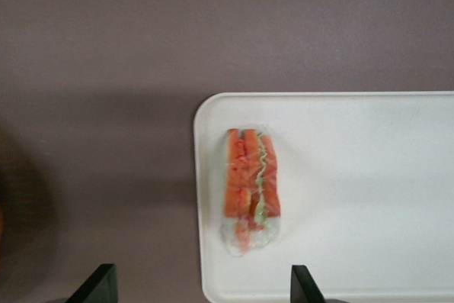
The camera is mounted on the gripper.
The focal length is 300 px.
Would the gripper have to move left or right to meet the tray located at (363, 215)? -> Right
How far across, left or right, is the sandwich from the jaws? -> 0.031m to the right
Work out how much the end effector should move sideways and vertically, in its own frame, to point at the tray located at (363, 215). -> 0.172m to the right and 0.027m down
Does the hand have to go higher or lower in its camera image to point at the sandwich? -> Up
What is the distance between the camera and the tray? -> 0.346m
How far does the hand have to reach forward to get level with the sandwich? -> 0.088m
